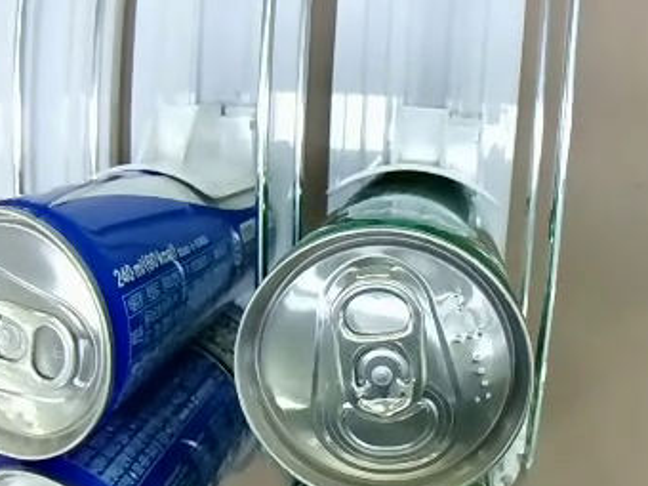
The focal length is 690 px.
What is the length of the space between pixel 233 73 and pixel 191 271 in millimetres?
107

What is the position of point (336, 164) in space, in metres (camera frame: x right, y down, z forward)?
(0.004, -0.028, 0.246)

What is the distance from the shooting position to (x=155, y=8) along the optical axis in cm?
24.8

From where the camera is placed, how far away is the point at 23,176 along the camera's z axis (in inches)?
10.58

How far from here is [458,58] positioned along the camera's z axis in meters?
0.234

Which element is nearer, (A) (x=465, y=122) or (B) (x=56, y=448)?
(B) (x=56, y=448)

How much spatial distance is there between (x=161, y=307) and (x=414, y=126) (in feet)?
0.412

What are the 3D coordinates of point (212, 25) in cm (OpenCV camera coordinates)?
(-4.2, -8.0, 24.6)

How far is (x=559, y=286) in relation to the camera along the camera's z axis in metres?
0.248

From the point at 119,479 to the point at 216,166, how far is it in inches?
4.81

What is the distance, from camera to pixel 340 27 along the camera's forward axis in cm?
23.9

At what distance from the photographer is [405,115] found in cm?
23.9

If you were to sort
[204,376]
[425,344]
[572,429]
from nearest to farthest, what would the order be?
[425,344]
[204,376]
[572,429]

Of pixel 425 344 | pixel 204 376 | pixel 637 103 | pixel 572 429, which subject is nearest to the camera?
pixel 425 344

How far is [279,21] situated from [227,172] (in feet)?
0.188

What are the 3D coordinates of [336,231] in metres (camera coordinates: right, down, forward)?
(0.002, -0.002, 0.114)

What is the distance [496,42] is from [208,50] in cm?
10.2

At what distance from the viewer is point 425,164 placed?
23.4cm

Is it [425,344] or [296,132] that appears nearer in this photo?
[425,344]

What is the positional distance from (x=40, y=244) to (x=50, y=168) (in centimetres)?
15.6

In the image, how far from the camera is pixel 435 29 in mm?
233

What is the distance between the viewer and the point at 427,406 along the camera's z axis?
4.46 inches
